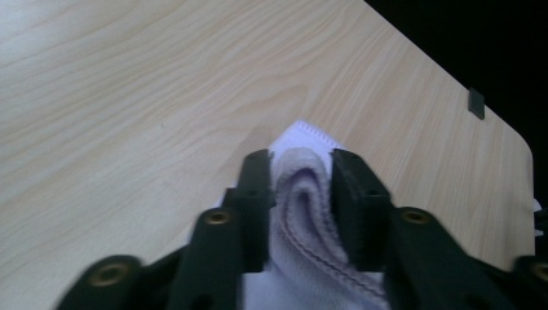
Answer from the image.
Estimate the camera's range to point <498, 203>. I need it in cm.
25.3 centimeters.
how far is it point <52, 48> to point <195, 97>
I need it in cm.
8.1 centimeters.
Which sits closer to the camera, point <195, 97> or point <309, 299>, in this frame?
Point <309, 299>.
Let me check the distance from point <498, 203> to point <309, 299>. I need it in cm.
22.3 centimeters.
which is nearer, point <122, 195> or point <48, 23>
Point <122, 195>.
